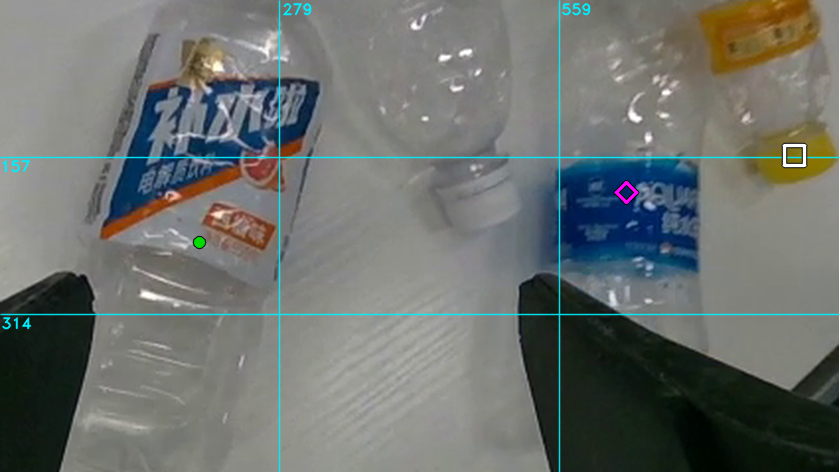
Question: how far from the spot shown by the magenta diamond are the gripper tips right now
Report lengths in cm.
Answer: 18.8

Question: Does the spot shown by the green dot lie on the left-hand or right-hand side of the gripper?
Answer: left

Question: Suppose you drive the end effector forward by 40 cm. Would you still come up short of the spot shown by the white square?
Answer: Nope

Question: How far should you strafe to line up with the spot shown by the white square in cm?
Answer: right 22.0

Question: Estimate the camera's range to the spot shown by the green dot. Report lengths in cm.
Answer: 23.4

